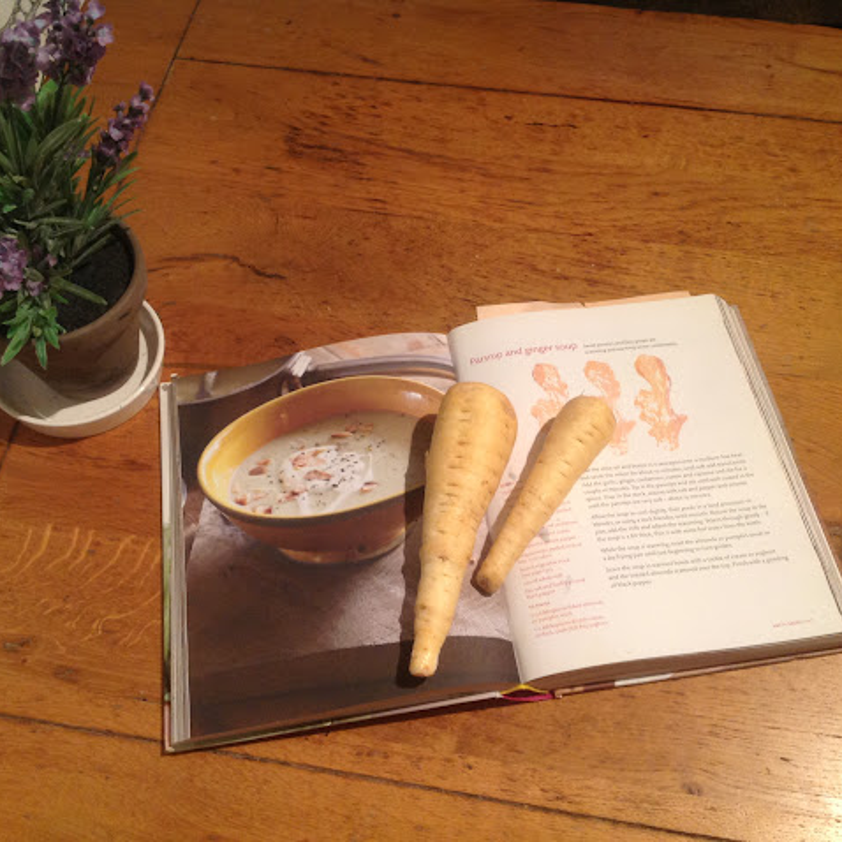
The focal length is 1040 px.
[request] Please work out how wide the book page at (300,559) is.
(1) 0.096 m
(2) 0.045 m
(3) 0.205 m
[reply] (3)
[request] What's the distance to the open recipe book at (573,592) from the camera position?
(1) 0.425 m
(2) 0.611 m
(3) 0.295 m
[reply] (2)
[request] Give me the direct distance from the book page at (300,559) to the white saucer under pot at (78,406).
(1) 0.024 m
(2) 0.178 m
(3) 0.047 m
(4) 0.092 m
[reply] (2)
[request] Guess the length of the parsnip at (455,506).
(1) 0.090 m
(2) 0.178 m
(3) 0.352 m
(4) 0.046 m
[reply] (2)
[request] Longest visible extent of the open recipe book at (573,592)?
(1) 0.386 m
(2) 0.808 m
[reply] (1)
